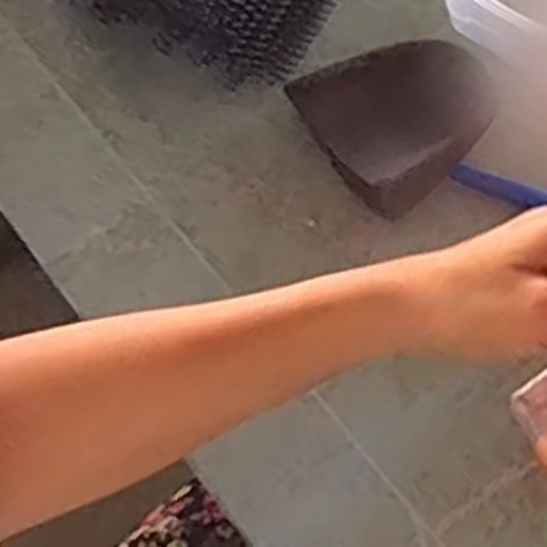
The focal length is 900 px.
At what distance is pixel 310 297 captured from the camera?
14.57 inches

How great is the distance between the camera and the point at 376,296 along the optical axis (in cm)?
36.2

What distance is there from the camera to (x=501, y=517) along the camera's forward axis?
0.44 m

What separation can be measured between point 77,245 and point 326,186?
141mm

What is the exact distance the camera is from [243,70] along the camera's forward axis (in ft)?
1.76

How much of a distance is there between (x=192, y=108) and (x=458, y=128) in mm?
163

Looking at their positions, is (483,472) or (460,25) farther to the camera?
(460,25)

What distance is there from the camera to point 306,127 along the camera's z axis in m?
0.52

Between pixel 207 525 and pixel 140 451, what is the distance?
0.799 ft

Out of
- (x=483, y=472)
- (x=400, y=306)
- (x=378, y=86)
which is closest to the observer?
(x=400, y=306)

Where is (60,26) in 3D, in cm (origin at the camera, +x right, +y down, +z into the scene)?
(-13.1, -15.2, 55.9)

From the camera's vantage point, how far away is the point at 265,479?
460 mm

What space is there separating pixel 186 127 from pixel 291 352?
0.21 meters

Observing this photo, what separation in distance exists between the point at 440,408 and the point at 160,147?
0.22 meters

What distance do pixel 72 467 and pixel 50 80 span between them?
26.1 centimetres

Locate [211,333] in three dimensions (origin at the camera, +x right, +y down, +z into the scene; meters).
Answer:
(-0.024, 0.023, 0.377)

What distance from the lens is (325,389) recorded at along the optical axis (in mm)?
470

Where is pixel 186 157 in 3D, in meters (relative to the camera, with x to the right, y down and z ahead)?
(-0.050, -0.068, 0.536)

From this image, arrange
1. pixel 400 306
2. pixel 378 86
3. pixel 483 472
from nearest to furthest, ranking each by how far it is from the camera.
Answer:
pixel 400 306 < pixel 483 472 < pixel 378 86

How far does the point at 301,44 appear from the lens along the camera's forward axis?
1.764 feet

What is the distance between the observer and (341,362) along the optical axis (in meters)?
0.38

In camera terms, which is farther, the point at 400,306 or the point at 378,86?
the point at 378,86
